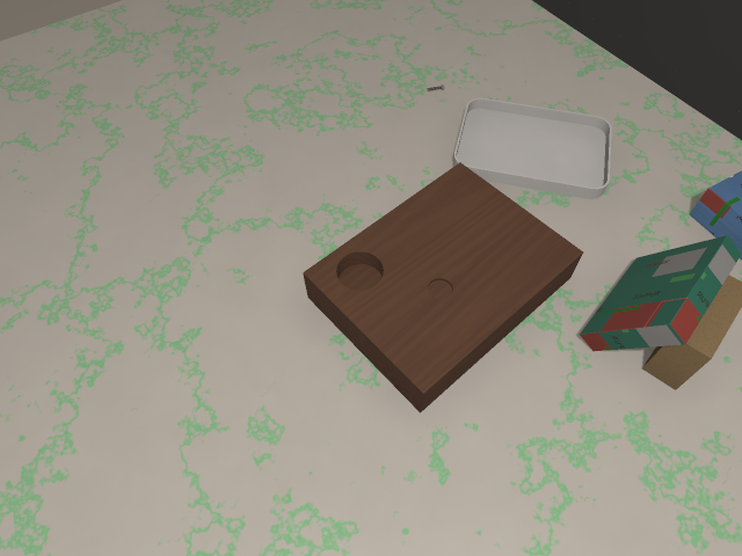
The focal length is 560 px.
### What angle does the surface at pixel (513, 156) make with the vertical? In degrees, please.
90°.

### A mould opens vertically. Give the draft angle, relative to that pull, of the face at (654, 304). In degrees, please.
33°.

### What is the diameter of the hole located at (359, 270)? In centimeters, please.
4.3 centimetres.

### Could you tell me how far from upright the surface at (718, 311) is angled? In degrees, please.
90°.

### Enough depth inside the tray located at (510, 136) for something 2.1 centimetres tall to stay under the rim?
No.

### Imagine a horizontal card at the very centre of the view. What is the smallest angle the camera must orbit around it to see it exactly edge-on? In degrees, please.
57°.

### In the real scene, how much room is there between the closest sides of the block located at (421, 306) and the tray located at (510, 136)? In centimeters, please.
2.4 centimetres.

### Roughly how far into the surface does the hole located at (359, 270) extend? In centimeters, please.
2.0 centimetres.

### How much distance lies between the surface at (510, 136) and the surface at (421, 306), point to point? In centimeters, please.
28.8 centimetres.

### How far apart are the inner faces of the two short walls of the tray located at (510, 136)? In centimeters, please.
16.5 centimetres.

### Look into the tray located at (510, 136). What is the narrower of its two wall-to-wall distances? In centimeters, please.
11.4 centimetres.

